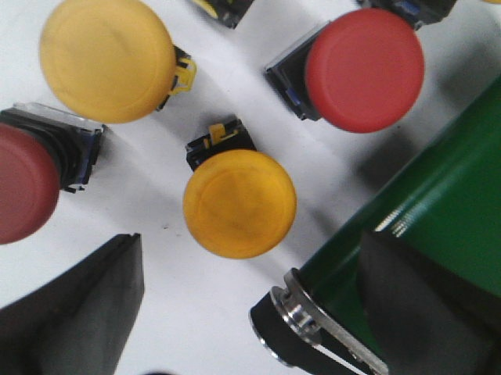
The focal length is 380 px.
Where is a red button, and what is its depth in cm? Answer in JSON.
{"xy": [365, 60], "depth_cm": 12.1}
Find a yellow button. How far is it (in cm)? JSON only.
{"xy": [239, 205], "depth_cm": 12.7}
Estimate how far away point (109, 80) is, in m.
0.113
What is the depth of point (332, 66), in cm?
12.0
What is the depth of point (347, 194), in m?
0.211
